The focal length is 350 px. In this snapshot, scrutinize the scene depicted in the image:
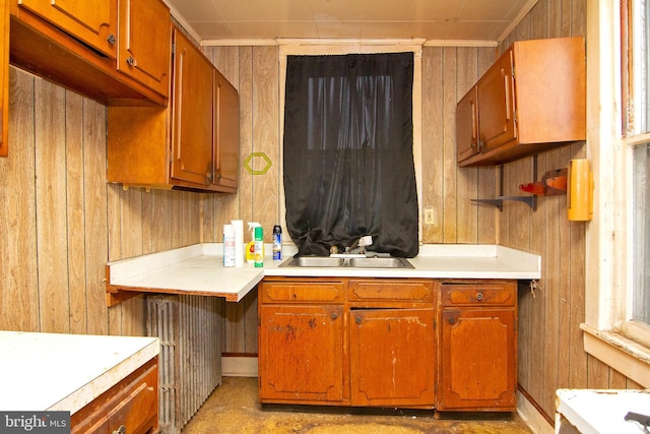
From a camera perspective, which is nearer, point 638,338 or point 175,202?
point 638,338

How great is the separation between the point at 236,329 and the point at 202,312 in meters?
0.55

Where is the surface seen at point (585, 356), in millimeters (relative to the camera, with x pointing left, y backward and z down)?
(-1142, -1550, 610)

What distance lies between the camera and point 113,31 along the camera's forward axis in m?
1.21

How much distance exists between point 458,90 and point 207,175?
183 centimetres

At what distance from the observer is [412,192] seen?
246cm

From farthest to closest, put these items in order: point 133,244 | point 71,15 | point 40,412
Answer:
1. point 133,244
2. point 71,15
3. point 40,412

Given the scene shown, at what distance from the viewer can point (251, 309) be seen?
103 inches

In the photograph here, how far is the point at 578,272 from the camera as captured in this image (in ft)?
5.24

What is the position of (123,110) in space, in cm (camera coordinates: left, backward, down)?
(92, -161, -49)

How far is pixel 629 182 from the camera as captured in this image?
1.38 meters

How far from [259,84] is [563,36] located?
186 cm

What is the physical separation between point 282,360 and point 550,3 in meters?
2.38

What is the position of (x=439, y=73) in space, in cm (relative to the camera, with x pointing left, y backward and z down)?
(-82, -254, -103)

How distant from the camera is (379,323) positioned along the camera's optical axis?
6.49 ft

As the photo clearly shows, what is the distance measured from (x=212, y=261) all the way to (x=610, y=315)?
2.11 meters

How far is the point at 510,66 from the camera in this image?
1.66 metres

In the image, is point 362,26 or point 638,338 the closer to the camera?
point 638,338

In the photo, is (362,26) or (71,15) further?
(362,26)

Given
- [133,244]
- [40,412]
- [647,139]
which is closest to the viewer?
[40,412]

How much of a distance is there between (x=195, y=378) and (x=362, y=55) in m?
2.34

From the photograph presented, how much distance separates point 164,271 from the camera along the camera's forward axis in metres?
1.97

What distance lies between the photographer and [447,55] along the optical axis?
2.54m
